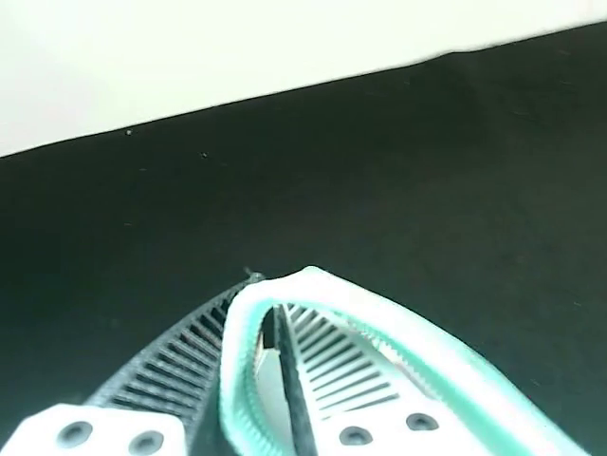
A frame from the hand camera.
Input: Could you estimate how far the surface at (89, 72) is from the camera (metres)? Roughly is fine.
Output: 0.30 metres.
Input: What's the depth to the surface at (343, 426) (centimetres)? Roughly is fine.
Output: 8 centimetres.
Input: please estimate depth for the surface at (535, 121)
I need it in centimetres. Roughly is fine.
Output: 28 centimetres.
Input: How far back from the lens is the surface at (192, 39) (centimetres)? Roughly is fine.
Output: 30 centimetres.
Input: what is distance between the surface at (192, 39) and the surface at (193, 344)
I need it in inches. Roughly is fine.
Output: 10 inches.
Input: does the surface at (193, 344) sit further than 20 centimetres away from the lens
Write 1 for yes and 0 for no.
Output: 0
